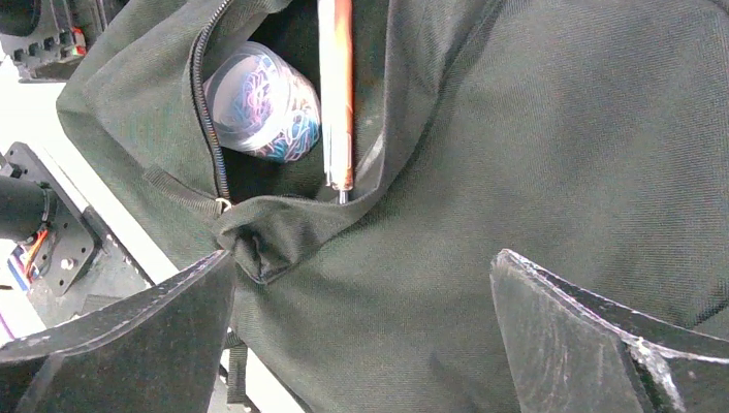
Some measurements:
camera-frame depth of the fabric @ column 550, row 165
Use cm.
Approx. 21.6 centimeters.
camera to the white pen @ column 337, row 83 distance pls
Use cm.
Approx. 25.7 centimeters.
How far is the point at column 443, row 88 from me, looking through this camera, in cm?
Approx. 23.3 centimeters.
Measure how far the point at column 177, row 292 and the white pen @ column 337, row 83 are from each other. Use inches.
Approx. 7.1 inches.
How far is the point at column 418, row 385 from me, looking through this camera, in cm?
Approx. 23.5 centimeters.
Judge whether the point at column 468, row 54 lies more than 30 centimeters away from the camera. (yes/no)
No.
